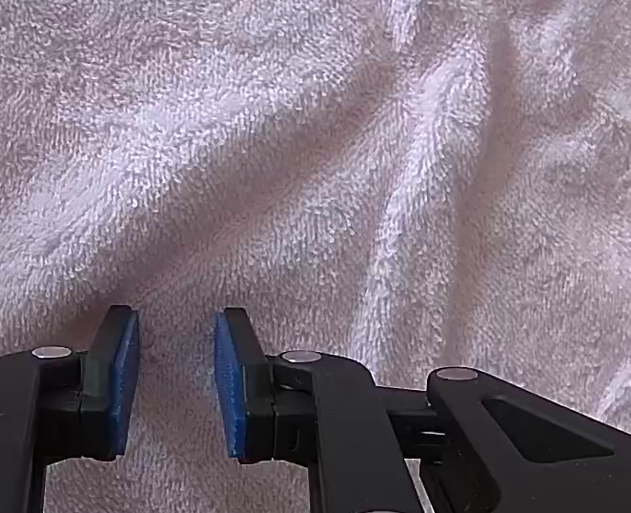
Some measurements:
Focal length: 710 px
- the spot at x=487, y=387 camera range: 92 millimetres
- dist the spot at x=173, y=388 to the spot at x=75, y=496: 31 millimetres
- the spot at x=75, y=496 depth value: 135 millimetres
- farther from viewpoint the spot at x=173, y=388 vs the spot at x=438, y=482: the spot at x=173, y=388
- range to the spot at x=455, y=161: 147 millimetres
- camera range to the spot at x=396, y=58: 148 millimetres
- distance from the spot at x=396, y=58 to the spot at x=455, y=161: 25 millimetres
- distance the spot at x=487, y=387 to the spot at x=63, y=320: 80 millimetres
